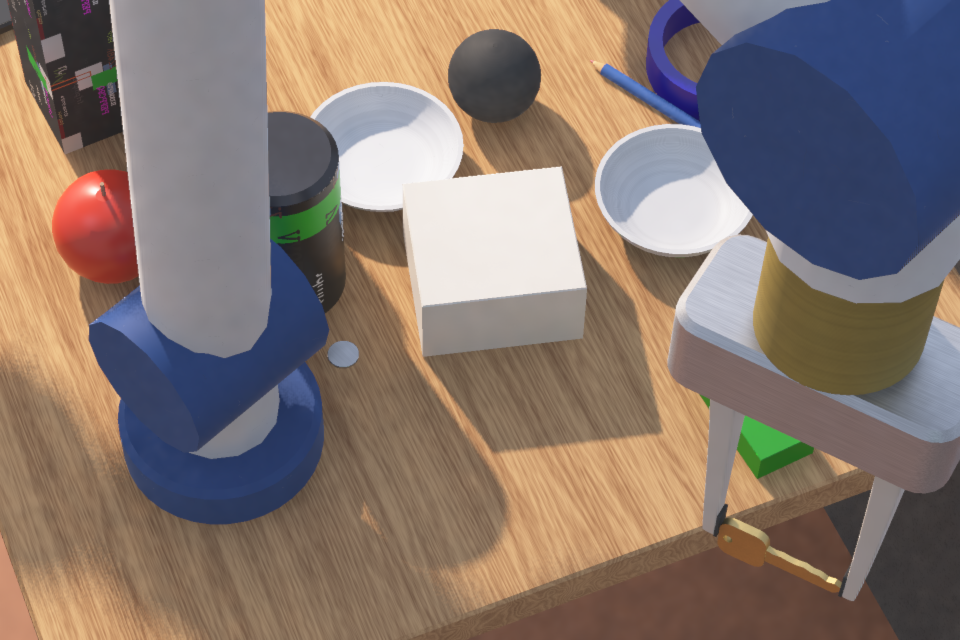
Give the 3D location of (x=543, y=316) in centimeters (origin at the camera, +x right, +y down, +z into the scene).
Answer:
(3.6, -0.2, 138.2)

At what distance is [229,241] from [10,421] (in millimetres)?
281

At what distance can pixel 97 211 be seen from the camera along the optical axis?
4.527 feet

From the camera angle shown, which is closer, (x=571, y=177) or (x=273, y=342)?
(x=273, y=342)

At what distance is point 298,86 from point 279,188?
0.211m

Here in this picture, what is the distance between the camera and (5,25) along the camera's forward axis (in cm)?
152.6

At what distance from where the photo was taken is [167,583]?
4.315 feet

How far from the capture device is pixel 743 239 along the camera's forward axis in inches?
34.22

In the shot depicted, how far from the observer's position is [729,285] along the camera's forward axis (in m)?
0.856

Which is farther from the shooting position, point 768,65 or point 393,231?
point 393,231

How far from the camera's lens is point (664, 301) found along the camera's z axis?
142.2 cm

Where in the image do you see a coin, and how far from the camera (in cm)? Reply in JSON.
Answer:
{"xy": [343, 354], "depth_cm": 139.7}

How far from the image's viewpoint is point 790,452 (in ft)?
4.428

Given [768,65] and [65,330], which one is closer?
[768,65]

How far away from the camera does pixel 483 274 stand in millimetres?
1369

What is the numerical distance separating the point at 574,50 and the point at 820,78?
0.841m

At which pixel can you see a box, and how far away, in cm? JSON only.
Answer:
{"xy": [493, 261], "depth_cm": 137.4}

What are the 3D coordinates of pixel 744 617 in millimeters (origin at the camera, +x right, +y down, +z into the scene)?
(242, 272, 2229)

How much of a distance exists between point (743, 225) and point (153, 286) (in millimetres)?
390
